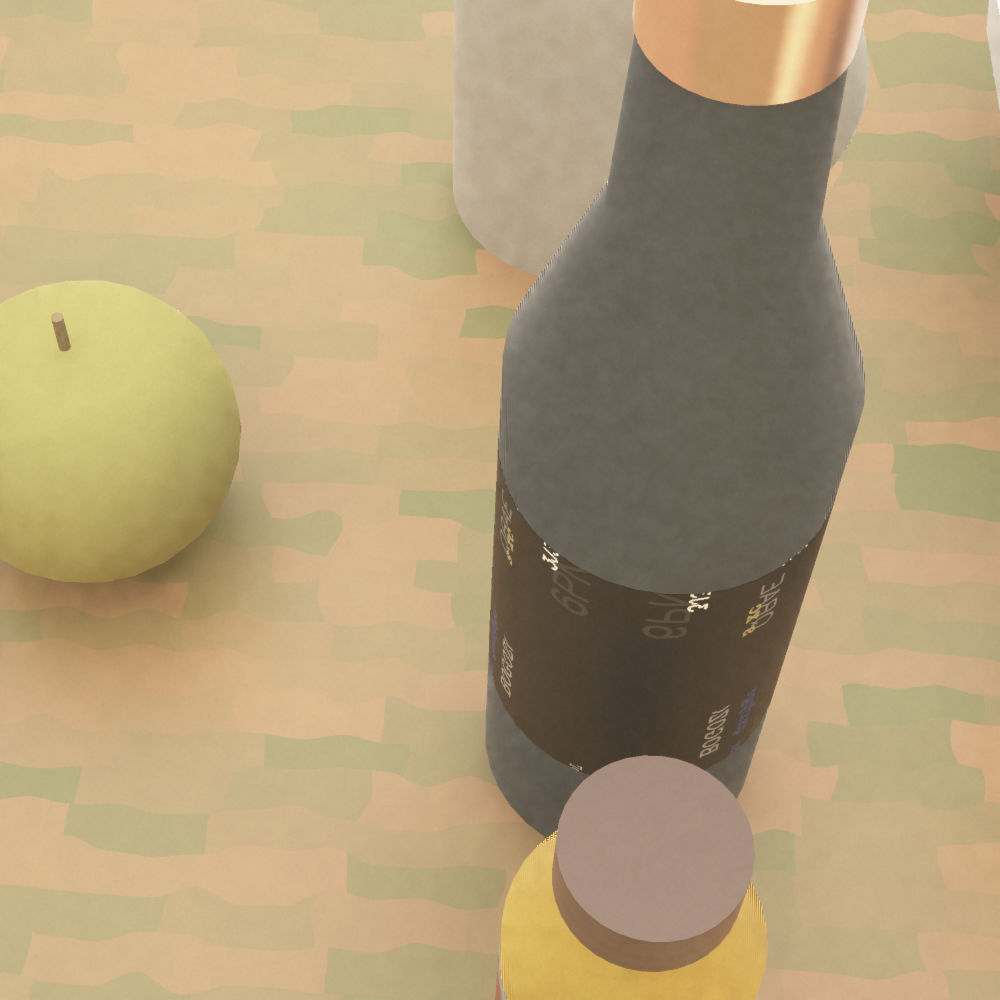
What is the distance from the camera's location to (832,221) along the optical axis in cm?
52.0

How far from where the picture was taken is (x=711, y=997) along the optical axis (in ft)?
1.005

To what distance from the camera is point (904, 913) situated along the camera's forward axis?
415 mm

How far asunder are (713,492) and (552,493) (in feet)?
0.092

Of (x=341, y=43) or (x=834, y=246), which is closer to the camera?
(x=834, y=246)

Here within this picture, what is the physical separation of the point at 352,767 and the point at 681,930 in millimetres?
157

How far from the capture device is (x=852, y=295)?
506 mm

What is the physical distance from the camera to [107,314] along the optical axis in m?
0.419

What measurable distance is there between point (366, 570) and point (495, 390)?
0.061 metres

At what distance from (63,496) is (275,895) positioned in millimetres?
96

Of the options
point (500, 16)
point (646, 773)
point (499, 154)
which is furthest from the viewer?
point (499, 154)

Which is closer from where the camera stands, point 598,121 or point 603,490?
point 603,490

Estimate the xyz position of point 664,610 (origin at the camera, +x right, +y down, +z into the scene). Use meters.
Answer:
(0.028, 0.019, 0.327)

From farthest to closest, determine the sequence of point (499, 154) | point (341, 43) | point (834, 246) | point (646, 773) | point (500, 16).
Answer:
1. point (341, 43)
2. point (834, 246)
3. point (499, 154)
4. point (500, 16)
5. point (646, 773)

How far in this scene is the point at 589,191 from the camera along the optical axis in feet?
1.565

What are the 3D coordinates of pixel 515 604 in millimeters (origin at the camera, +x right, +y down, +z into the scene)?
(3, 19, 356)

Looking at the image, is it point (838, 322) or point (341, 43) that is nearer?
point (838, 322)

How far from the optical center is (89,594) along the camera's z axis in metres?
0.452

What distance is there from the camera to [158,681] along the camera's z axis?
1.443ft

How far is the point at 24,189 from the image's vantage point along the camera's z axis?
0.518 meters

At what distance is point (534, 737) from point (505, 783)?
0.037 meters

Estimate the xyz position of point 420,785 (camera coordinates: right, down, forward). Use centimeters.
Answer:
(-1.8, 6.3, 42.8)

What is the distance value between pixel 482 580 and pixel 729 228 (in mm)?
201
